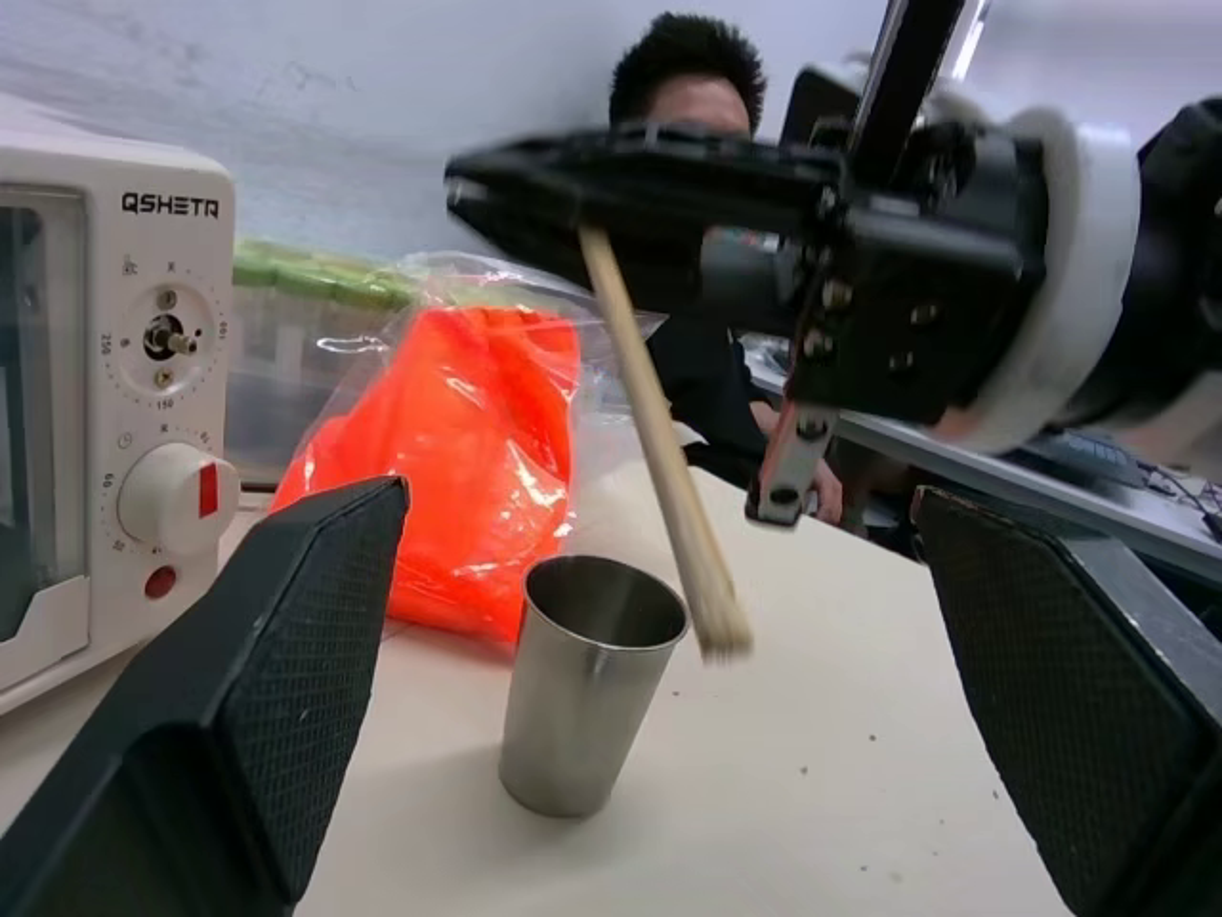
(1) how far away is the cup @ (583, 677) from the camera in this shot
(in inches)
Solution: about 10 inches
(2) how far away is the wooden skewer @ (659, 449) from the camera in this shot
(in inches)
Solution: about 4 inches
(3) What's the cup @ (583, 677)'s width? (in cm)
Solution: about 5 centimeters
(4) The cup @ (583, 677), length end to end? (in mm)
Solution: about 97 millimeters
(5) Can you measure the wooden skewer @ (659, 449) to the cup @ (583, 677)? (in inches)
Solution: about 7 inches
